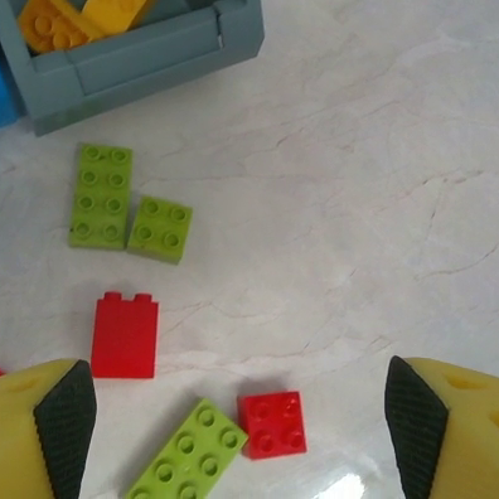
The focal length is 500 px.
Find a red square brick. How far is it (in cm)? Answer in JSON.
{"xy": [272, 424], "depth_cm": 26.3}
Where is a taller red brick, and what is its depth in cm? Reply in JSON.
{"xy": [124, 335], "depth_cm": 24.9}
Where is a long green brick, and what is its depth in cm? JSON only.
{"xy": [187, 455], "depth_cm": 24.4}
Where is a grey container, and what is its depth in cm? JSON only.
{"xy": [143, 45], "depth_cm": 27.8}
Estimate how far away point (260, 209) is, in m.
0.326
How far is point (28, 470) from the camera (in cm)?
6.6
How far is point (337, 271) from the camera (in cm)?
32.4
